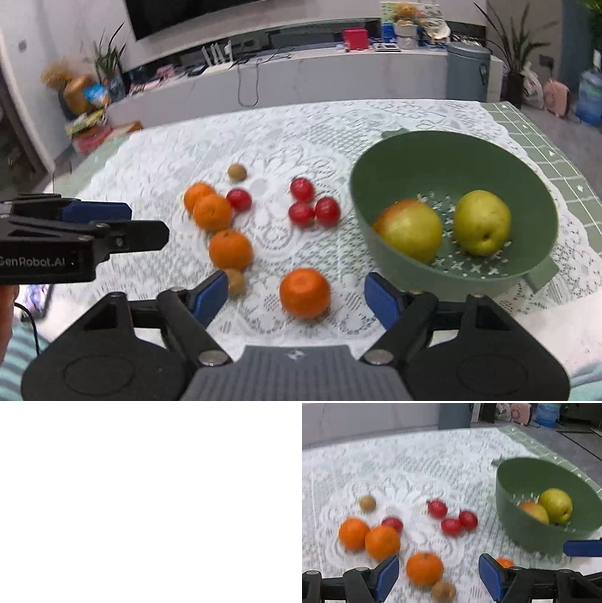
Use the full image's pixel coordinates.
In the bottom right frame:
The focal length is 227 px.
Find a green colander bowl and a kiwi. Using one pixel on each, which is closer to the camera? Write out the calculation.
Green colander bowl: at (527, 536), depth ≈ 29.0 cm
Kiwi: at (443, 591), depth ≈ 24.4 cm
Comparison: 24.4 < 29.0
Closer: kiwi
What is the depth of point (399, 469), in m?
0.47
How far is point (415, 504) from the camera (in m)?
0.39
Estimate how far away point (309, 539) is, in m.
0.30
